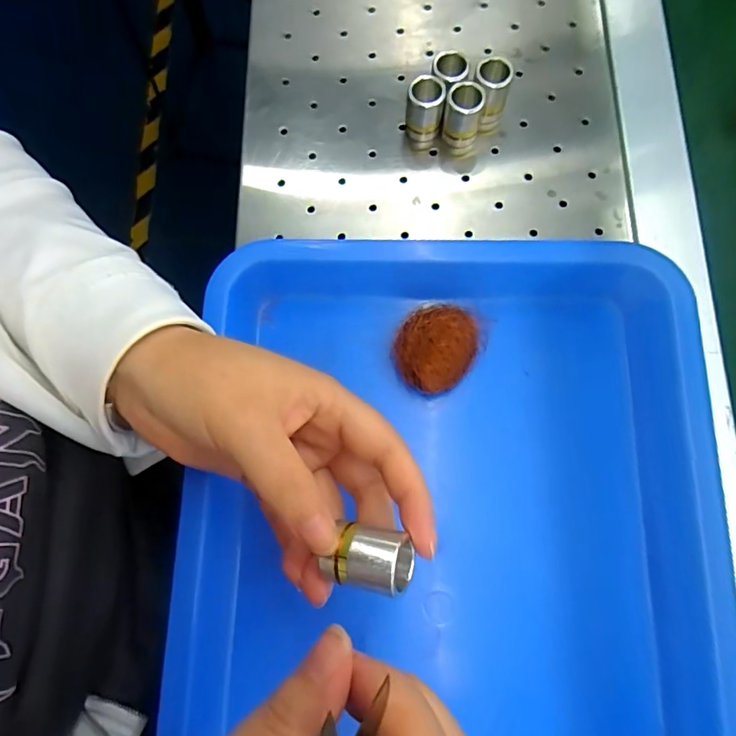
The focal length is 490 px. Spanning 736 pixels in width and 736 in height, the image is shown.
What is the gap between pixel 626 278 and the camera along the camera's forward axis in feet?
0.872

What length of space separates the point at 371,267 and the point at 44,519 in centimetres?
20.5

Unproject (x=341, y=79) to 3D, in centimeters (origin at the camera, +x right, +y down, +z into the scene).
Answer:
(-1.8, -19.1, 33.3)

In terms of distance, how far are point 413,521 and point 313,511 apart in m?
0.037

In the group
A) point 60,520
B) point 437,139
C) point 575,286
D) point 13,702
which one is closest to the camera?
point 13,702

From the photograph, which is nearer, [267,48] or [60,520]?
[60,520]

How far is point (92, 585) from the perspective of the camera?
0.264 metres

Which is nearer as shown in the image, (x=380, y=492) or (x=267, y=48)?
(x=380, y=492)

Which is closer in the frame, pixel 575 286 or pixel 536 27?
pixel 575 286

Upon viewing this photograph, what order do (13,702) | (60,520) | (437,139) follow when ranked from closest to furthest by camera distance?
(13,702) → (60,520) → (437,139)

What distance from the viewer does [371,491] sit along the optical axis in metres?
0.211

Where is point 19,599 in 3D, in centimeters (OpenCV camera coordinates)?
(-14.6, 9.7, 19.8)

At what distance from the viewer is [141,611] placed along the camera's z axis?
0.289 metres

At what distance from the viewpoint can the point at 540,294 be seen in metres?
0.282

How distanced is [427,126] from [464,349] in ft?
0.485

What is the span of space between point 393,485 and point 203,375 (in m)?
0.083

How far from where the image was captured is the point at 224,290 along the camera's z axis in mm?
272

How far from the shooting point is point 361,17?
347 mm

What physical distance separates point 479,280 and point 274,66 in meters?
0.208

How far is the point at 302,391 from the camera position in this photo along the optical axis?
0.652 feet

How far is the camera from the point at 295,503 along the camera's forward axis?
169 mm

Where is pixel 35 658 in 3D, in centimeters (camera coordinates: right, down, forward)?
(-15.2, 13.3, 21.5)

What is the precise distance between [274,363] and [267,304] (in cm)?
9.5
